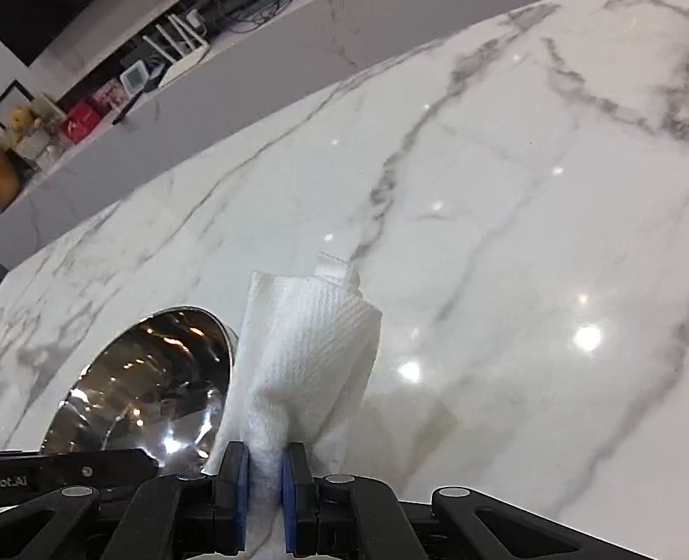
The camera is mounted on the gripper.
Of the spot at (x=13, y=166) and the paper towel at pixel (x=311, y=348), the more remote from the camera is the spot at (x=13, y=166).
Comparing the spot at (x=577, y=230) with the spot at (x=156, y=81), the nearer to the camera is the spot at (x=577, y=230).
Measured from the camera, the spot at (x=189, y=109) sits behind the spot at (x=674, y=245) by 1307 mm.
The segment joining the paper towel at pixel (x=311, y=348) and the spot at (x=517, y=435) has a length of 93 mm.
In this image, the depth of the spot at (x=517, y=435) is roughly 180 mm.
